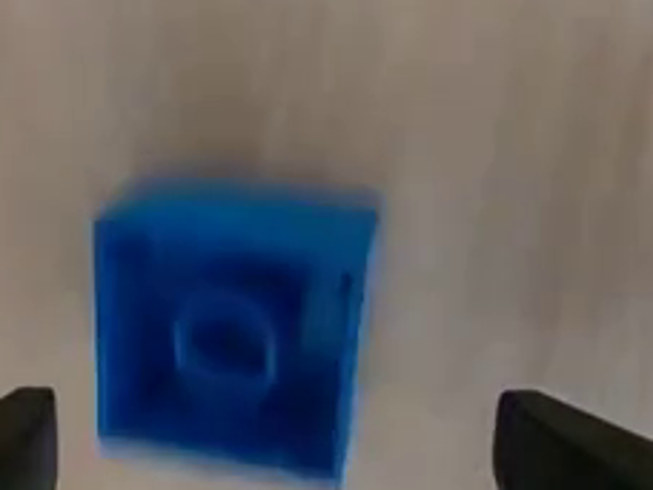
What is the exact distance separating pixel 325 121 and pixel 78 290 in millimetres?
45

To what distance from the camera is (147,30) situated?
0.377 feet

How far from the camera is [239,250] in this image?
110 mm

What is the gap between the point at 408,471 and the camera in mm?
134

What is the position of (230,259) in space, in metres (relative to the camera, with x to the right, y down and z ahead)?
(-0.012, 0.002, 0.111)

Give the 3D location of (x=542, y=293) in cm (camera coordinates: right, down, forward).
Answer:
(2.6, 0.6, 12.0)

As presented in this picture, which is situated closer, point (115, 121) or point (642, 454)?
point (642, 454)

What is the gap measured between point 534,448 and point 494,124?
37 millimetres

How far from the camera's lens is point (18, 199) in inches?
5.04

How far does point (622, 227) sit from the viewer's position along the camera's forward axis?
0.377 feet

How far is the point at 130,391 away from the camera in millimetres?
120

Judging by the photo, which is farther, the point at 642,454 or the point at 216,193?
the point at 216,193

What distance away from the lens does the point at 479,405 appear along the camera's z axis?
0.13 m

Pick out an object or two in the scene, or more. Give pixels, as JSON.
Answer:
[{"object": "small blue block", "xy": [233, 328]}]

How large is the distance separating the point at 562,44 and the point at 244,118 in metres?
0.04

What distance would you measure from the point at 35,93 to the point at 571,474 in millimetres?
81

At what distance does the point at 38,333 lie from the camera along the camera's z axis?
0.14 meters
